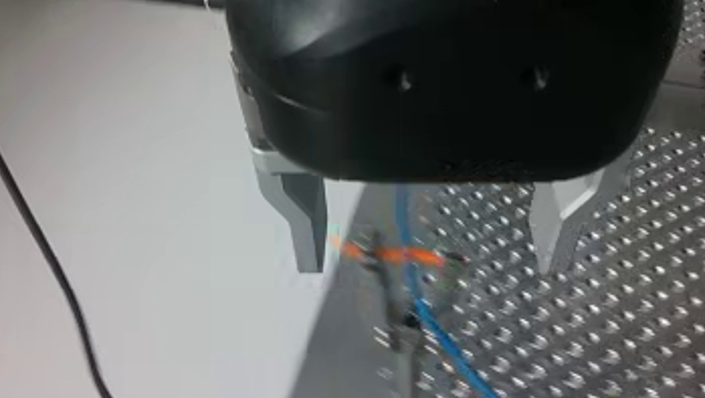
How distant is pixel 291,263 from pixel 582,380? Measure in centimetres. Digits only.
19.8

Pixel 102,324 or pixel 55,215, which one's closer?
pixel 102,324

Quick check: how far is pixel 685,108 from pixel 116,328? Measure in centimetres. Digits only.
45.5

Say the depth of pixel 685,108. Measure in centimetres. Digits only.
48.9

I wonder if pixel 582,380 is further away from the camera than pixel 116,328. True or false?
False

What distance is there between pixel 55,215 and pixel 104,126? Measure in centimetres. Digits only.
10.7

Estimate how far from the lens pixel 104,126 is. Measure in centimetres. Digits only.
54.1

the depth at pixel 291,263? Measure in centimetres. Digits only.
41.8

